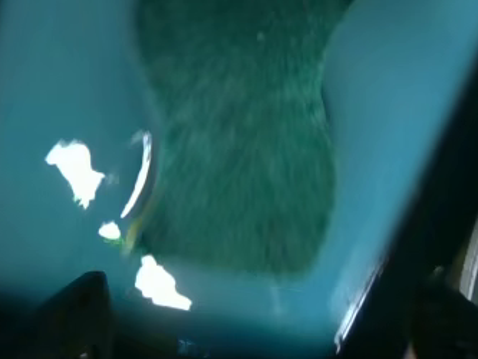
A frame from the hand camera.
Where in the image do you see the sponge, and how far from the camera (in inches)?
(244, 147), 7 inches
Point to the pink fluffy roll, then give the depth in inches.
Not in view
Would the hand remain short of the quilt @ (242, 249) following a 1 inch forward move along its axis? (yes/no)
No quilt in this image
